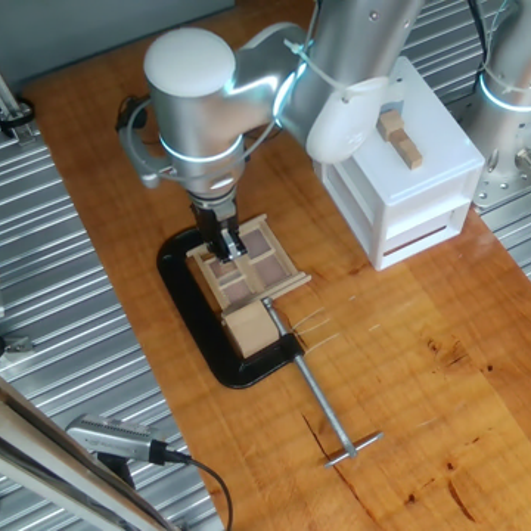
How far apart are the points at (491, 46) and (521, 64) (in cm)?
6.4
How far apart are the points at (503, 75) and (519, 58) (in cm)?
4.6
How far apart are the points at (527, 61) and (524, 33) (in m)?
0.045
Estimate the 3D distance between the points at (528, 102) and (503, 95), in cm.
4.1
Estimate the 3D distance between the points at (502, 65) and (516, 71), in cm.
2.5
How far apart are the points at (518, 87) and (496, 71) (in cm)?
4.2
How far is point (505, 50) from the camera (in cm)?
101.0
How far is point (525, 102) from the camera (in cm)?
106.8
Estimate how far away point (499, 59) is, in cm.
102.9
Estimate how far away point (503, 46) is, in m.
1.009
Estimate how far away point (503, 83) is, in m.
1.051
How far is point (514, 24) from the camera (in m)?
0.975
